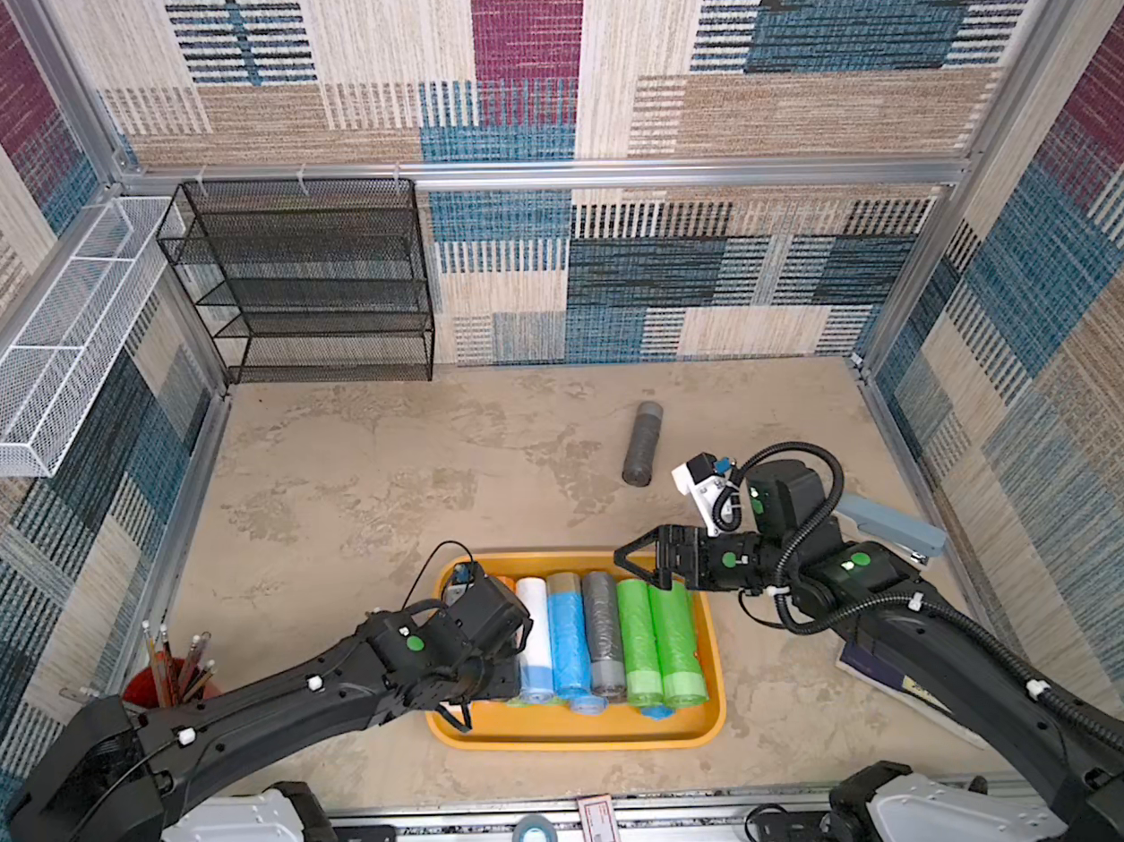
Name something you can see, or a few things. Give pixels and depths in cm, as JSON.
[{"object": "green roll beside white", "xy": [642, 668], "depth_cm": 80.7}]
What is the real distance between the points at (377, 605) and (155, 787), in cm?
23.0
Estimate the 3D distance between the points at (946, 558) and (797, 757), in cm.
43.6
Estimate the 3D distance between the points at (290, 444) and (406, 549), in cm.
30.2
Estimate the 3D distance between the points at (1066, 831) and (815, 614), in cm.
21.2
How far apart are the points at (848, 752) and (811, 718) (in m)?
0.052
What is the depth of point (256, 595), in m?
0.962
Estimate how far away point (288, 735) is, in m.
0.485
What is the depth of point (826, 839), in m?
0.749
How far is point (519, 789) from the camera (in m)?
0.801
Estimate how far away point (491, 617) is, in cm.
62.3
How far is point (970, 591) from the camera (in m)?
1.006
